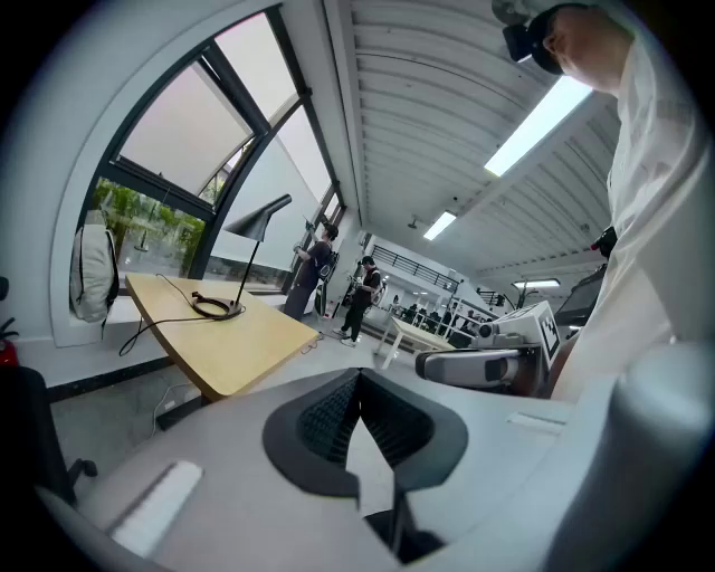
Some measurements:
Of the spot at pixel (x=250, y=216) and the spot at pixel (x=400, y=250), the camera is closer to the spot at pixel (x=250, y=216).
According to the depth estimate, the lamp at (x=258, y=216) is 0.51 m from the camera.
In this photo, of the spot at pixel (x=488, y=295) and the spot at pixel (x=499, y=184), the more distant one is the spot at pixel (x=488, y=295).
